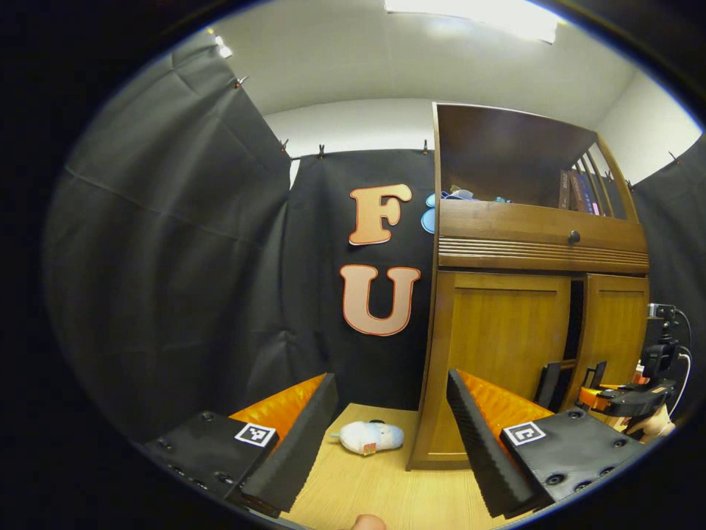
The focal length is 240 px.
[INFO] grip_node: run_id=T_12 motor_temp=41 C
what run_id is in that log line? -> T_12
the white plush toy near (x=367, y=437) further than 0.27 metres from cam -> Yep.
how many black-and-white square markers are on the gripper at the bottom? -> There are two markers.
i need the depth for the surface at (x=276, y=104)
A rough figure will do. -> 2.02 metres.
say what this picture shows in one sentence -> A fisheye wrist-camera view of an open gripper facing a wooden cabinet and a small pale plush toy, with black curtains behind.
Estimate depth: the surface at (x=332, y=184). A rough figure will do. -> 1.12 metres.
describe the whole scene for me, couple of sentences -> A gripper with two black and orange jaws is open over a light wood surface, where a pale plush toy lies next to a brown wooden cabinet. Black cloth hangs around the area, with large letter cutouts on the back panel. Another black and orange device with cables is at the right, and a bright light is on the ceiling.
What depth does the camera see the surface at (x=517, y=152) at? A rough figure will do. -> 0.63 metres.
